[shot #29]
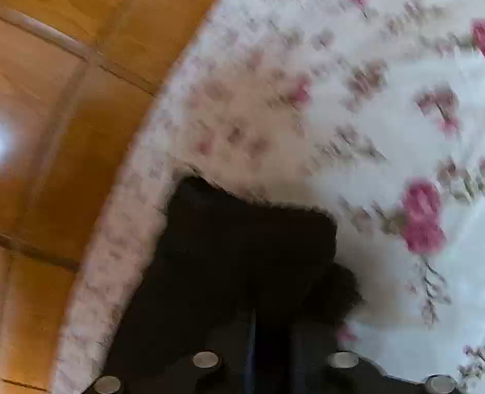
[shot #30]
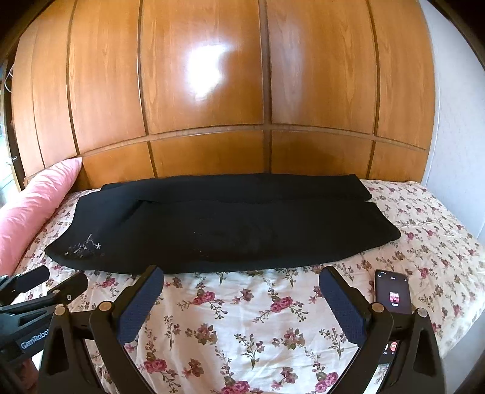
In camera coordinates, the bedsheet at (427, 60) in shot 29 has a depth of 0.131 metres.
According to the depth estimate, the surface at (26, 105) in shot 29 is 0.470 metres from the camera.
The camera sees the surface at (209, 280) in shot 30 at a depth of 0.262 metres.
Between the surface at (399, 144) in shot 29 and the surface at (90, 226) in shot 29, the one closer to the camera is the surface at (399, 144) in shot 29.
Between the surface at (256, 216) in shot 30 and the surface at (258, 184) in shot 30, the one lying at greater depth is the surface at (258, 184) in shot 30.
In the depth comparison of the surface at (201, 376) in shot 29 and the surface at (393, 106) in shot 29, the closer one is the surface at (201, 376) in shot 29.
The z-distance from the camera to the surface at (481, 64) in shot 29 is 0.106 metres.
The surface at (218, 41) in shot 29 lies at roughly 0.425 metres from the camera.
